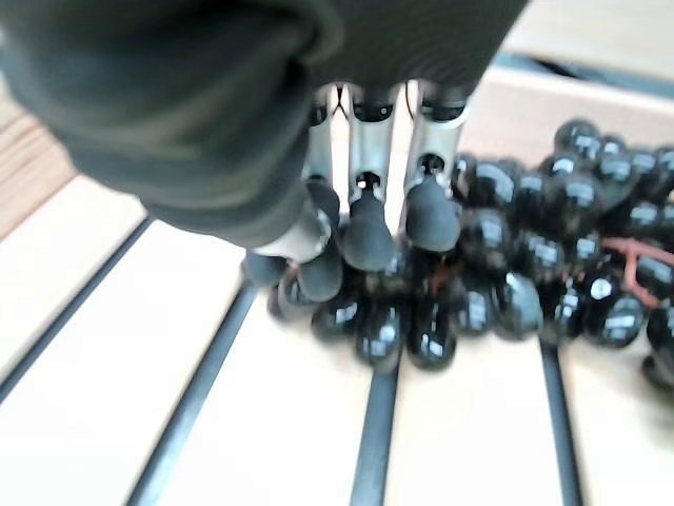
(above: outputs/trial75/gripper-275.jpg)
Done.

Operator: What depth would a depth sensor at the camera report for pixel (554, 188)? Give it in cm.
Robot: Somewhere near 13.5 cm.
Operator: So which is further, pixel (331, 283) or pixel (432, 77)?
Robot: Pixel (331, 283), I'd say.
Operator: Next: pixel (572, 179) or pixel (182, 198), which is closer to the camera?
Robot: Going with pixel (182, 198).
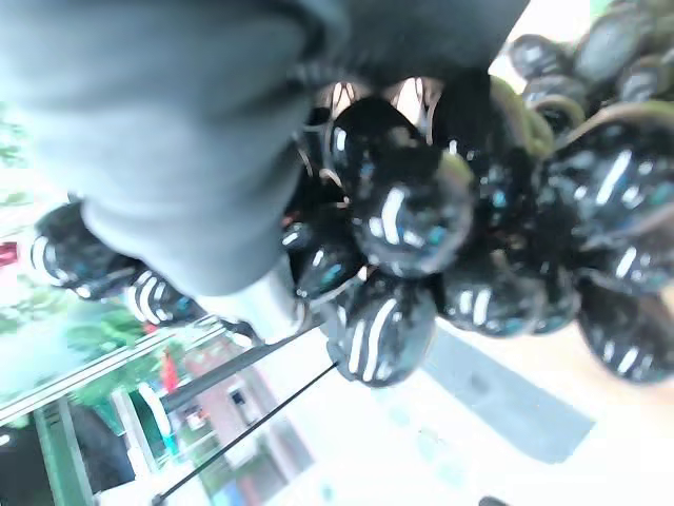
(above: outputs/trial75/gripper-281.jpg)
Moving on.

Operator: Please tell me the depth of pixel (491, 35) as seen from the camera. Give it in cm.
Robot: Estimated at 7.3 cm.
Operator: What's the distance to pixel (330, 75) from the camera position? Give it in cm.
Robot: Approximately 7.3 cm.
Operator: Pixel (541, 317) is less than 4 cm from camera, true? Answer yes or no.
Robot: No
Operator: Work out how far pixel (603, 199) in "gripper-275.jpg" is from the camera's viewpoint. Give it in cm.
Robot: Close to 14.0 cm.
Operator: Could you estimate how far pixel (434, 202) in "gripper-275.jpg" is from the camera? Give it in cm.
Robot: About 10.8 cm from the camera.
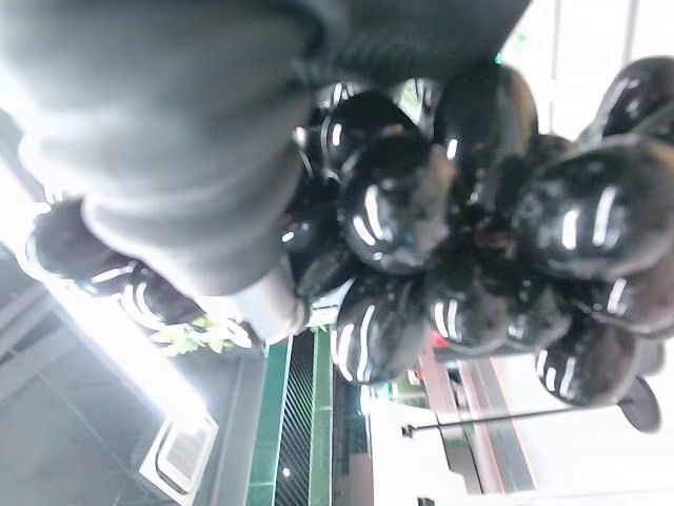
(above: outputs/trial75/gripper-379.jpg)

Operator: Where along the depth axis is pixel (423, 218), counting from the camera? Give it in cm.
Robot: The depth is 7.1 cm.
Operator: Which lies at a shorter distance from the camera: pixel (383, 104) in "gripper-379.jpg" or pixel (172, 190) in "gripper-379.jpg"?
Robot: Closer: pixel (172, 190) in "gripper-379.jpg"
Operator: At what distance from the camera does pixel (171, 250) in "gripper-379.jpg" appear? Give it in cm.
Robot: About 7.0 cm from the camera.
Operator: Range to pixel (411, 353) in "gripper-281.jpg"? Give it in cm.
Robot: It's about 8.7 cm away.
